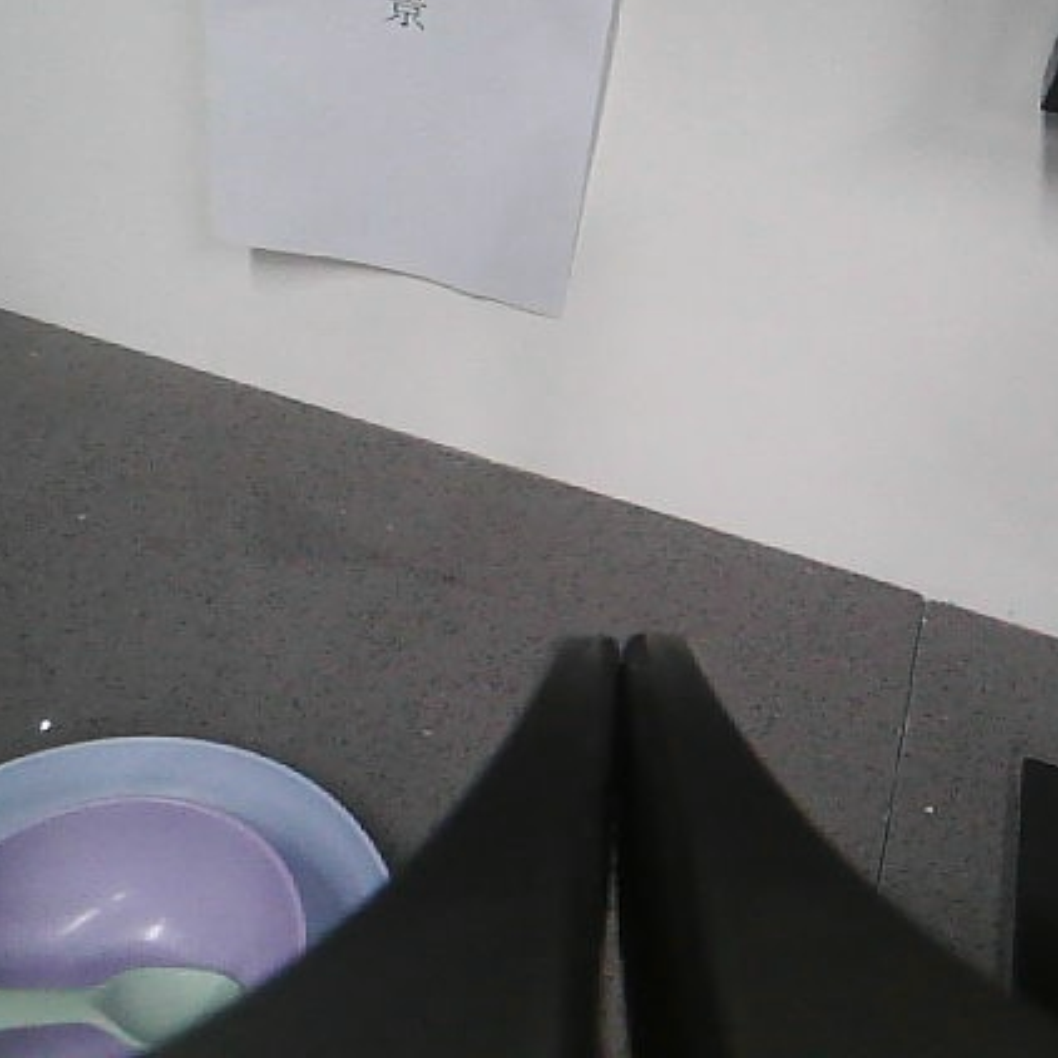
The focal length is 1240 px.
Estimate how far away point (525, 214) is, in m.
0.68
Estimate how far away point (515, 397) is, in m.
0.75
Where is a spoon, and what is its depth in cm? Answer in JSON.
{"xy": [144, 1006], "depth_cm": 44.7}
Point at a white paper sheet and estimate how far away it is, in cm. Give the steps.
Position in the image: (412, 6)
Edges: (209, 83), (602, 83)
Size in the image = 602 − 209 = 393 px
True size ≈ 21.3 cm
Depth = focal length × true size / size in the image = 1240 × 21.3 / 393 = 67.2 cm
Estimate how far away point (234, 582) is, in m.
0.66
